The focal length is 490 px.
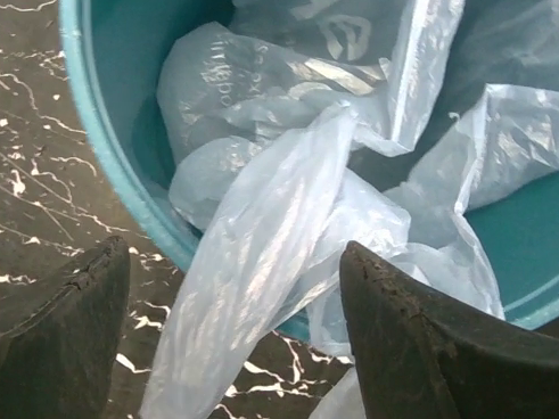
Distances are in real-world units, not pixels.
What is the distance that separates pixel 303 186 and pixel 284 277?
0.029 m

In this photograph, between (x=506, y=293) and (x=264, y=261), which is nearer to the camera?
(x=264, y=261)

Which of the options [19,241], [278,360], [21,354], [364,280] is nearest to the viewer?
[21,354]

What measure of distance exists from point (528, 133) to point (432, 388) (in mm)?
169

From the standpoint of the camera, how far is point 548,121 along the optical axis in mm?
213

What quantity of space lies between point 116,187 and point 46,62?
31.1cm

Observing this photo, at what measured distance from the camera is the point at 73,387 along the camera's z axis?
0.097m

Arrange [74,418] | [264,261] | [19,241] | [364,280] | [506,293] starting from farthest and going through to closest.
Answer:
[19,241], [506,293], [264,261], [364,280], [74,418]

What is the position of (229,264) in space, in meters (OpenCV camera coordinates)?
(-0.015, 0.016, 0.142)

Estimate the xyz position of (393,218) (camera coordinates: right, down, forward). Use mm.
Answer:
(36, 3, 163)

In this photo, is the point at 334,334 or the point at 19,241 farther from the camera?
the point at 19,241

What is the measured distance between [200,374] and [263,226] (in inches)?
1.77

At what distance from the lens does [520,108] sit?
21.4 centimetres

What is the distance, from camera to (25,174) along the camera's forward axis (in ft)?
1.309

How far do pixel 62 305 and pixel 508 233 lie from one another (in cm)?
20.5

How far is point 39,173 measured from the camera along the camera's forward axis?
0.401 metres

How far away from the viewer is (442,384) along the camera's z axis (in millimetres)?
77

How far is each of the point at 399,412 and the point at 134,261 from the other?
35.6 cm

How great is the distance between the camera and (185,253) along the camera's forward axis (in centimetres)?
15.9

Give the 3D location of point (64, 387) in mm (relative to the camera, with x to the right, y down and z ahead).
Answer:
(-41, 34, 92)

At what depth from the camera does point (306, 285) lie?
0.494ft

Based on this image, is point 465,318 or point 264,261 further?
point 264,261

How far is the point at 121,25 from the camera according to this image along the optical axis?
192mm
